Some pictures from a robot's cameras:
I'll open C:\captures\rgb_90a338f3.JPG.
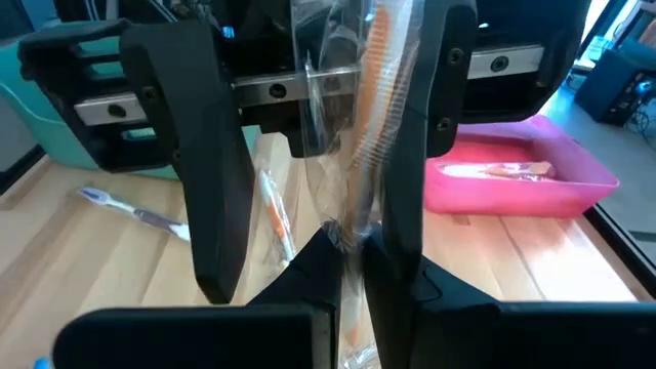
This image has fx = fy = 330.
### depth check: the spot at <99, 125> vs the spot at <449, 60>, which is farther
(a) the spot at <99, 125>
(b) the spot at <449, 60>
a

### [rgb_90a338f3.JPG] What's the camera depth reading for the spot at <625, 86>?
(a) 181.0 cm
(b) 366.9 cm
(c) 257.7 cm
c

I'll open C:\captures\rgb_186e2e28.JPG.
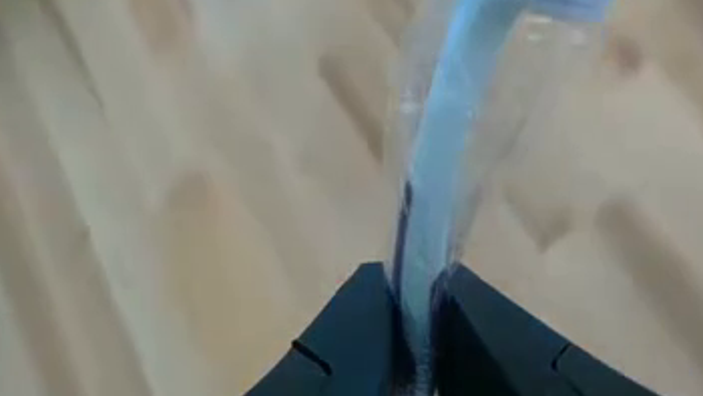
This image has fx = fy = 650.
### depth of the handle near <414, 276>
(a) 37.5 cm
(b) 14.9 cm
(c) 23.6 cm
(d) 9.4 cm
d

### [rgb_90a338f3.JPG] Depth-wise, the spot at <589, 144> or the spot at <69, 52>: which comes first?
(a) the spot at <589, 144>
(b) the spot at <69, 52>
b

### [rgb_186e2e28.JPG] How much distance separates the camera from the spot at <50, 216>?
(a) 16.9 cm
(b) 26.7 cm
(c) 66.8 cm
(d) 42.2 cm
d

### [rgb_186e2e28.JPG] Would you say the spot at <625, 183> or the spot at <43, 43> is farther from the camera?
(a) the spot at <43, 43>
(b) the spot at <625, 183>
a

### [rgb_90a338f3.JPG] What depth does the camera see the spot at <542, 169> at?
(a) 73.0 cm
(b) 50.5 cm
b

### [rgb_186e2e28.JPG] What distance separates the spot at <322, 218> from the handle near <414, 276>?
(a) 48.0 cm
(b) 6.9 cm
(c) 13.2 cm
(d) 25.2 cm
d

